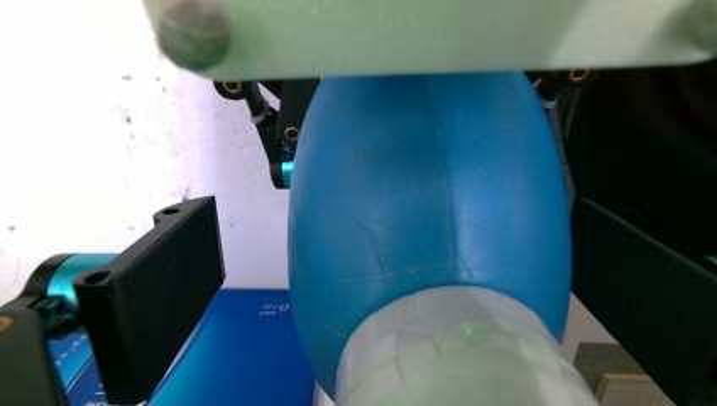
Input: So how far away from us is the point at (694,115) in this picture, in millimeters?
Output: Roughly 280 mm
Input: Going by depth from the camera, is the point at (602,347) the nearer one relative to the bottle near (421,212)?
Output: No
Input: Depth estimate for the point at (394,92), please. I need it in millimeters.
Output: Roughly 65 mm
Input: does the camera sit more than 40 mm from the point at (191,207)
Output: Yes
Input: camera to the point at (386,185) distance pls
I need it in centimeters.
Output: Roughly 6.3 cm
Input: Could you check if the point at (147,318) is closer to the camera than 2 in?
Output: No
